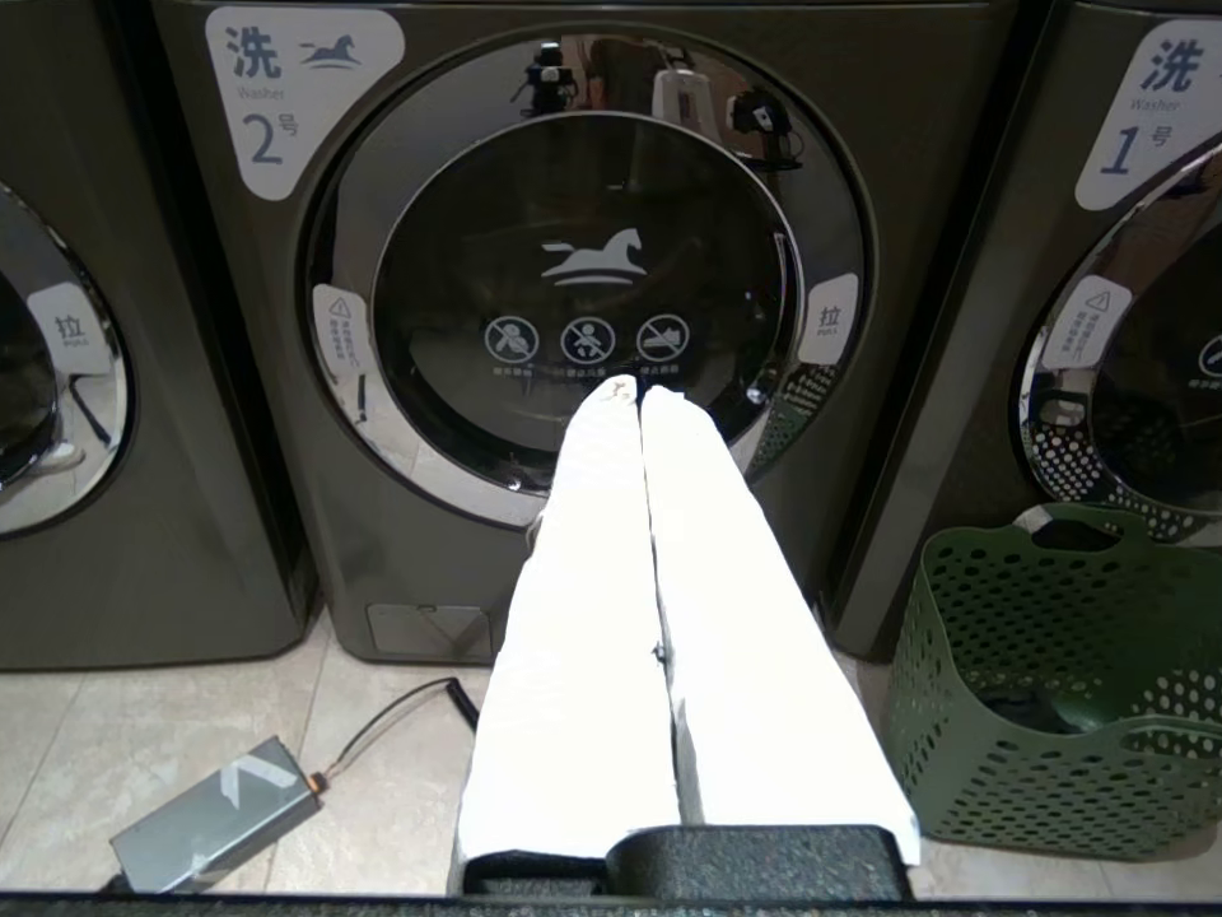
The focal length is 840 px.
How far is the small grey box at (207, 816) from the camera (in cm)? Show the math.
Physical span ≈ 11.0 cm
Edges: (190, 789), (240, 866)
Apparent span = sqrt((240 - 190)^2 + (866 - 789)^2) = 92 px
Depth = focal length * physical span / apparent span = 840 * 11.0 / 92 = 100.4 cm
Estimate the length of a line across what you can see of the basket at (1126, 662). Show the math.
Physical span ≈ 39.2 cm
Edges: (1106, 858), (1142, 519)
Apparent span = sqrt((1142 - 1106)^2 + (858 - 519)^2) = 341 px
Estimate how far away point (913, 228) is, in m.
0.758
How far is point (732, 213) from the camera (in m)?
0.738
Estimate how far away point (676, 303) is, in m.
0.801
